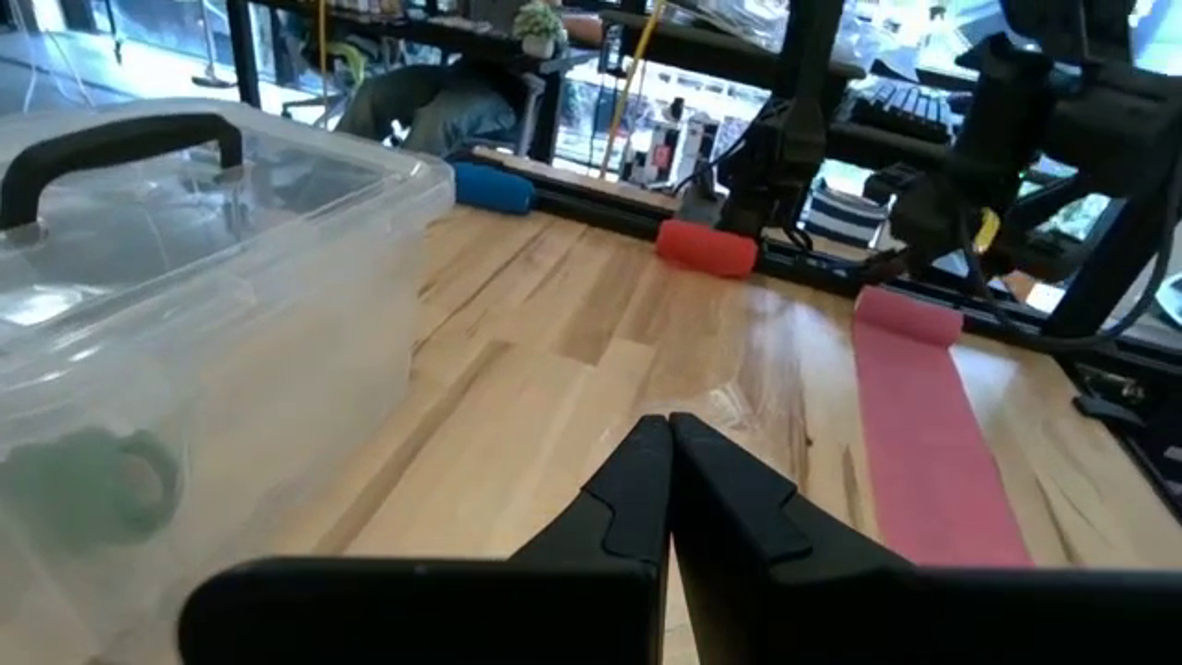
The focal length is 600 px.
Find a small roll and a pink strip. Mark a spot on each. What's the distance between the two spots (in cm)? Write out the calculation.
Small roll: at (715, 252), depth ≈ 68.3 cm
Pink strip: at (942, 505), depth ≈ 43.1 cm
Difference in the image plane ≈ 24.9 cm
Depth difference = 68.3 − 43.1 = 25.2 cm
Straight-line distance = √(difference in the image plane² + depth difference²) = √(24.9² + 25.2²) = 35.4 cm
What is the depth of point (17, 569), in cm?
20.3
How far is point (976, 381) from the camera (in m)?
0.59
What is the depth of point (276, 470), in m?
0.31
